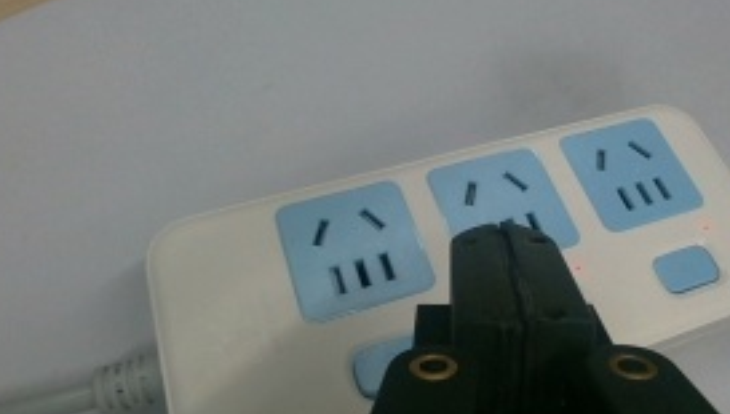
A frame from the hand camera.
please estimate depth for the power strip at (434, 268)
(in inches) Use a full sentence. The power strip at (434, 268) has a depth from the camera of 5.8 inches.
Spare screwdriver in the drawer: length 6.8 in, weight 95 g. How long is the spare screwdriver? 6.8 in
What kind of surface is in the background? It is a plain, light grey surface.
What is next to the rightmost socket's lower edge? A blue rounded button is just below the rightmost socket.
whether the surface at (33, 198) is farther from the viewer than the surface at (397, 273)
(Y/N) Y
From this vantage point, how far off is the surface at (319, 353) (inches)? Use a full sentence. The distance from the camera to the surface at (319, 353) comes out to 5.4 inches.
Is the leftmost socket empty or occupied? Empty
